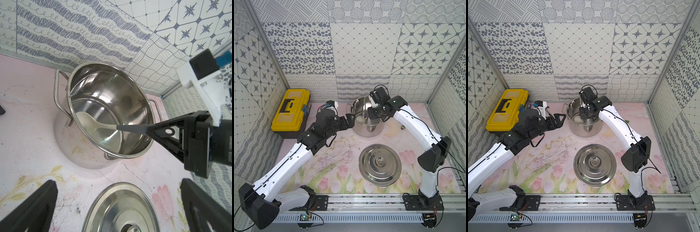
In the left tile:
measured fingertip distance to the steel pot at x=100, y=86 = 39 cm
